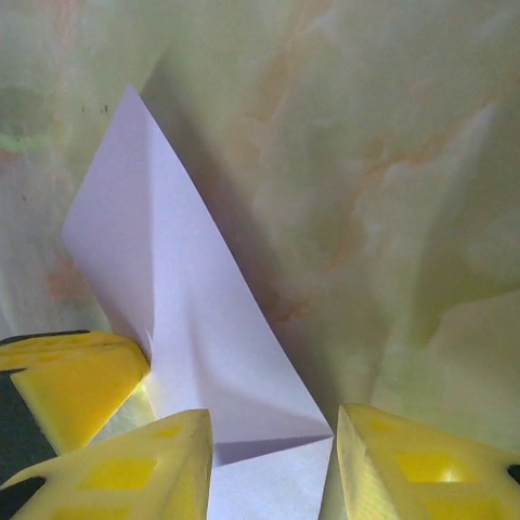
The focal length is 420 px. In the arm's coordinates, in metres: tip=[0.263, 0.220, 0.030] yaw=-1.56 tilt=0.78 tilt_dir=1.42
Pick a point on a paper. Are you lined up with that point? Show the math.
Paper: pixel (141, 235)
Spot straight below the gripper: (325, 388)
Error right in the picture: about -0.072 m
Error up in the picture: about 0.029 m
Picture right, in the arm's axes = (cos(yaw), sin(yaw)) = (cos(-1.56), sin(-1.56)) = (0.011, -1.000)
Picture up, in the arm's axes = (-sin(yaw), cos(yaw)) = (1.000, 0.011)
Move = error right * picture right + error up * picture up = -0.072 * (0.011, -1.000) + 0.029 * (1.000, 0.011) = (0.028, 0.072) m
Goal = tip + move = (0.263, 0.220) + (0.028, 0.072) = (0.291, 0.292) m
Length of the move = sqrt(0.028^2 + 0.072^2) = 0.077 m
Lined up (within 0.02 m)? 0.077 >= 0.02, so no
